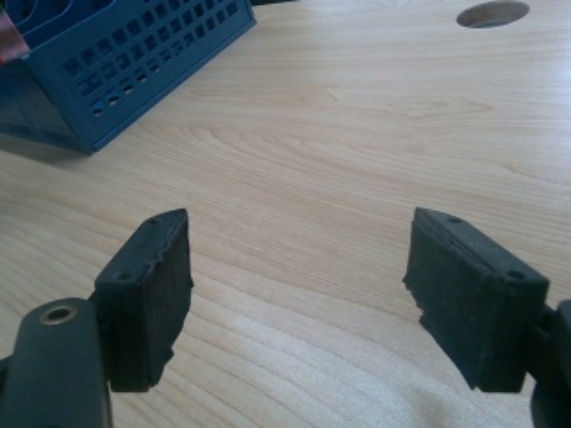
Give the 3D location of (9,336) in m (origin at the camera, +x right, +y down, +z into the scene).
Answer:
(-0.149, 0.066, 0.201)

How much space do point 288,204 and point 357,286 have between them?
0.068m

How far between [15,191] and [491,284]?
14.65 inches

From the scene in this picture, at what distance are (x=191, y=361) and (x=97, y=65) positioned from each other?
271 mm

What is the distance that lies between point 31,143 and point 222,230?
0.986ft

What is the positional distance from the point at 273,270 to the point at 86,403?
0.142 meters

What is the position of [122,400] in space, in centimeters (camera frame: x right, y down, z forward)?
(-6.8, 7.8, 15.8)

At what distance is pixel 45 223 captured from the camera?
27.2cm

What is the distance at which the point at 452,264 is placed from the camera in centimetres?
8.1

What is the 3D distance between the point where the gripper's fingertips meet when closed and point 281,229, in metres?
0.093

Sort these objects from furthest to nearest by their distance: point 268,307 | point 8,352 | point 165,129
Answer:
point 165,129
point 8,352
point 268,307

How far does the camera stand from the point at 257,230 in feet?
0.687

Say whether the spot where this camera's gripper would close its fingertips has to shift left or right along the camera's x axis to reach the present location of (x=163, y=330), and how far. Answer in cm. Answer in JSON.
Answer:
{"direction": "left", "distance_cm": 2.8}

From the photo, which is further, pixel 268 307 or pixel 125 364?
pixel 268 307

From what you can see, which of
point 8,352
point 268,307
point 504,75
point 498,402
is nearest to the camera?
point 498,402

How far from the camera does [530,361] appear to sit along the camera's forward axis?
2.73 inches

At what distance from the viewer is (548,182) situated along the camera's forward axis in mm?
182

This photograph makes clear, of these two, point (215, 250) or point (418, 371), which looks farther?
point (215, 250)

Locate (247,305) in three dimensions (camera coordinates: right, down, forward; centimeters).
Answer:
(-1.8, 4.2, 17.7)

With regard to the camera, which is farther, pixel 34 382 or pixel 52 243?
pixel 52 243

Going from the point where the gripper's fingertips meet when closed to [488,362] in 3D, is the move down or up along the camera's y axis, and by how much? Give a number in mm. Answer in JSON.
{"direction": "down", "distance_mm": 21}

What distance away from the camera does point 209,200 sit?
239mm

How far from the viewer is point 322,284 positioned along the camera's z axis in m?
0.174

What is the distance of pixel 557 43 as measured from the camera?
261mm

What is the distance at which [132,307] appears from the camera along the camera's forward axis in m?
0.067

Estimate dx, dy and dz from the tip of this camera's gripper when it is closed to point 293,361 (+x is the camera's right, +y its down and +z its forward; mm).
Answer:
(0, 51, 40)
